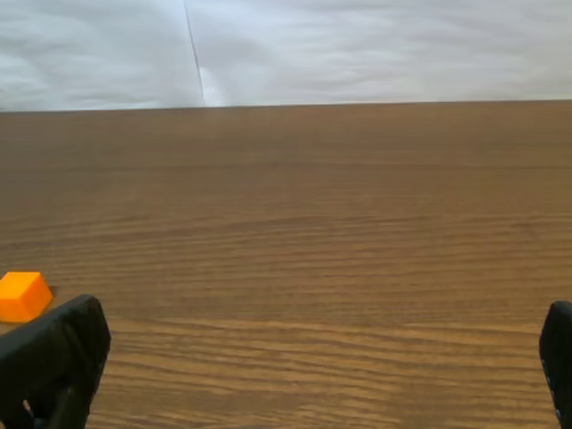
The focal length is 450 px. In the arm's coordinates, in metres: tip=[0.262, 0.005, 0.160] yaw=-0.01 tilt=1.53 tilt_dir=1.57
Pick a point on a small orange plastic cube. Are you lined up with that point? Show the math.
Small orange plastic cube: pixel (19, 296)
Going straight down, the gripper lands: below the image
Error right in the image ≈ -0.227 m
Error up in the image ≈ 0.160 m
Image right, in the arm's axes = (cos(yaw), sin(yaw)) = (cos(-0.01), sin(-0.01)) = (1.000, -0.010)
Image up, in the arm's axes = (-sin(yaw), cos(yaw)) = (0.010, 1.000)
Move = error right × image right + error up × image up = -0.227 × (1.000, -0.010) + 0.160 × (0.010, 1.000) = (-0.225, 0.162) m
Goal = tip + move = (0.262, 0.005) + (-0.225, 0.162) = (0.037, 0.167) m
Distance to move = √((-0.225)² + 0.162²) = 0.277 m
Lined up (within 0.02 m)? 0.277 ≥ 0.02, so no
